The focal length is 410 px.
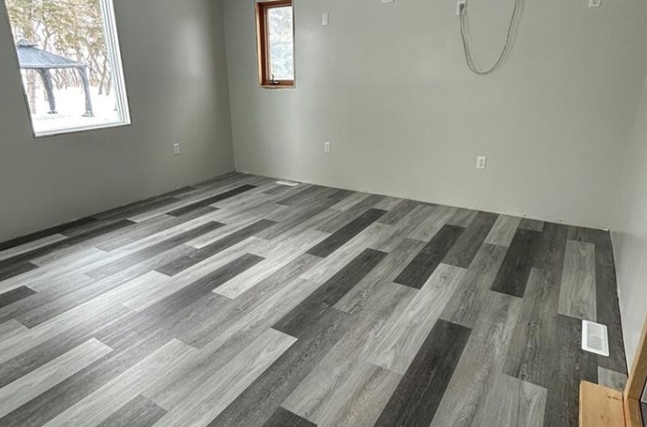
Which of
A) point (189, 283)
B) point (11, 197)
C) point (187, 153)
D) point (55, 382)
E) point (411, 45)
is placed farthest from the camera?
point (187, 153)

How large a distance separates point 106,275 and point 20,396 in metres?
1.08

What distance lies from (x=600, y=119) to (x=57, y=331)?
393cm

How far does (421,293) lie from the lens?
2470mm

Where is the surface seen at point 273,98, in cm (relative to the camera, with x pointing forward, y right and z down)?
(474, -58, -133)

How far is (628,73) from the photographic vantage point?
3.08 meters

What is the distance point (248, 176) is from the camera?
5132mm

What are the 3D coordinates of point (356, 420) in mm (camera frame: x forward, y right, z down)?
(1590, 126, 793)

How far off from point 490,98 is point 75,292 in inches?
138

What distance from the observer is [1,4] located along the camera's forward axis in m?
2.87

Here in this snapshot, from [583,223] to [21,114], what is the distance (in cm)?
462

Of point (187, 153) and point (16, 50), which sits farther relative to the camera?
point (187, 153)

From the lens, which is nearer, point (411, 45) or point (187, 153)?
point (411, 45)

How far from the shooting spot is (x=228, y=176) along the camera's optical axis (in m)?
5.12

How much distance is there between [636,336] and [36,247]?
12.4ft

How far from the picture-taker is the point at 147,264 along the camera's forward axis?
281 cm

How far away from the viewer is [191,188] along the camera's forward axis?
464 cm

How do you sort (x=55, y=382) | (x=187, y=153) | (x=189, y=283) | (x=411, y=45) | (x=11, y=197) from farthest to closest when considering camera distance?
(x=187, y=153) → (x=411, y=45) → (x=11, y=197) → (x=189, y=283) → (x=55, y=382)

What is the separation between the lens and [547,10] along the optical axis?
10.6 ft

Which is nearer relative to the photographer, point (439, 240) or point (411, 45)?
point (439, 240)

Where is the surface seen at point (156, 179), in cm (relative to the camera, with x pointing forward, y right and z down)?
(433, -180, -37)

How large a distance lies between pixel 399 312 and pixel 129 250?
205cm

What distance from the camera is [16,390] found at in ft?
5.54
